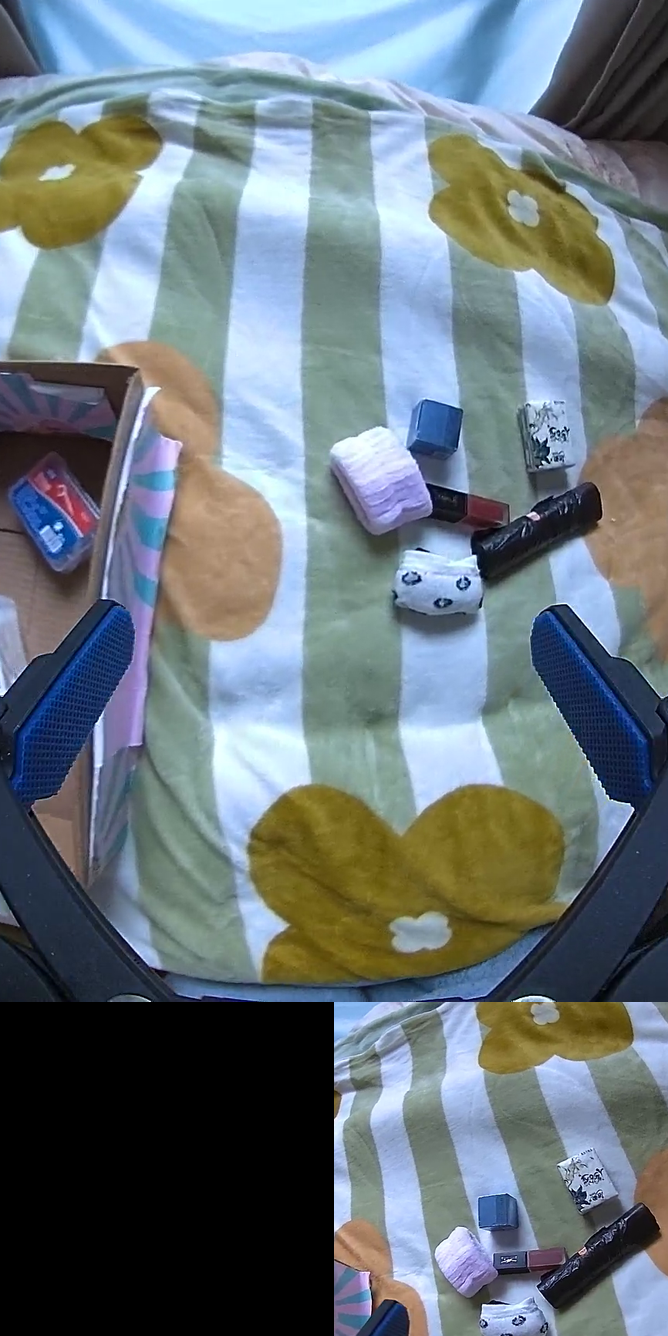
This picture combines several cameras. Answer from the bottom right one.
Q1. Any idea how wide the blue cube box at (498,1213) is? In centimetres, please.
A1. 4.5 centimetres

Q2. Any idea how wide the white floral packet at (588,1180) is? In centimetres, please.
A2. 4.6 centimetres

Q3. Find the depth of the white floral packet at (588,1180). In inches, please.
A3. 13.4 inches

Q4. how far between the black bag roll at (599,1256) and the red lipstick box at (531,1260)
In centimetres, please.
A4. 7.2 centimetres

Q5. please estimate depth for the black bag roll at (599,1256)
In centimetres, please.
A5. 32.1 centimetres

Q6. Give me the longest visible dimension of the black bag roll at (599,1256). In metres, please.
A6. 0.143 metres

